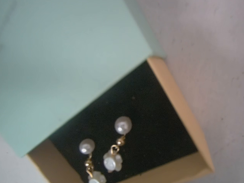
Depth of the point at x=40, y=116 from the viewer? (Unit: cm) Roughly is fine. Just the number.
7
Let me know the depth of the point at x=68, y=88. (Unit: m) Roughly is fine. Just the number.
0.06
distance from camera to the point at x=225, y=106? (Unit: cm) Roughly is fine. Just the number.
6
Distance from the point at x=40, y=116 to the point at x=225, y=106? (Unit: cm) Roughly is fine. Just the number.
10
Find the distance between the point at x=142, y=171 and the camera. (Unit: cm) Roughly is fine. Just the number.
8
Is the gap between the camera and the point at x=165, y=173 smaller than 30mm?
No
